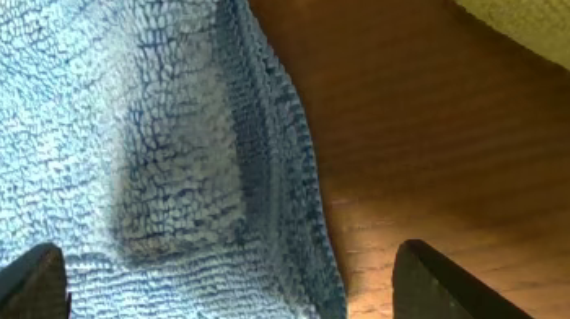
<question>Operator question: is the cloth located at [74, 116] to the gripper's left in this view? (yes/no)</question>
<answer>yes</answer>
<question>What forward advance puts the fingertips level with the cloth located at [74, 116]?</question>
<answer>5.1cm</answer>
